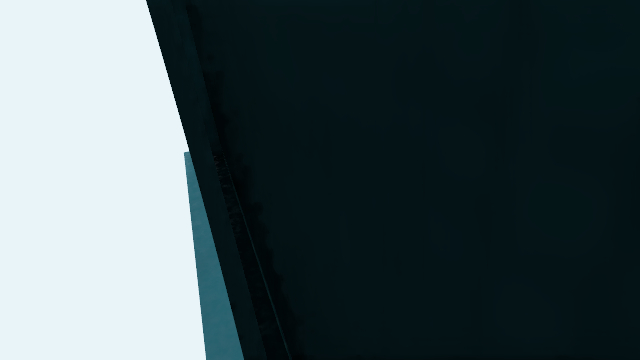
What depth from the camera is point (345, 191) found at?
263 millimetres

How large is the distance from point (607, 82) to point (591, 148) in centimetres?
1.5

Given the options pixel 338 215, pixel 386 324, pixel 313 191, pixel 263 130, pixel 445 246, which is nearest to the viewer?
pixel 445 246

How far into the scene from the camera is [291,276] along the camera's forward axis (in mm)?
703

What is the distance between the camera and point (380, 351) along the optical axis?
282 mm

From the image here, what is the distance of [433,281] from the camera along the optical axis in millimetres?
173

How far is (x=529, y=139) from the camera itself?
3.97 inches

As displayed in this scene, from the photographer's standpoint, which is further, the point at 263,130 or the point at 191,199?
the point at 191,199

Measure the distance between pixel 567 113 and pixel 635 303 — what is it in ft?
0.15

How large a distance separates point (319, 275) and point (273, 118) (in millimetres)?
191

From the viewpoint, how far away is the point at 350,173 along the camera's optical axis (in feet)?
0.80

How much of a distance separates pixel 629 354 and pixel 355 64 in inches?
6.05

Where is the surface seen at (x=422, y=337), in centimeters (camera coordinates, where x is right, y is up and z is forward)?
(5.4, -8.3, 20.2)

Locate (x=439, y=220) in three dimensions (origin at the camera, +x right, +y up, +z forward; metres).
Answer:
(0.048, -0.016, 0.155)

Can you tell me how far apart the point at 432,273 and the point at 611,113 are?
0.11 metres

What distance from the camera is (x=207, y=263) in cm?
195.0

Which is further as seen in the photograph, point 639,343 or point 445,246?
point 445,246

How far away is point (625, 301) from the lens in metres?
0.09

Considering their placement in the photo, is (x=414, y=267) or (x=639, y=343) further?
(x=414, y=267)

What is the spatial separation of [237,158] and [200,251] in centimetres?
88.6

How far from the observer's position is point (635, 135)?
0.248 feet

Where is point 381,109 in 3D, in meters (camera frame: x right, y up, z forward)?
(0.029, 0.033, 0.179)

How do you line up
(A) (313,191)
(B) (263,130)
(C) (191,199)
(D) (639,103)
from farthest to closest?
(C) (191,199)
(B) (263,130)
(A) (313,191)
(D) (639,103)
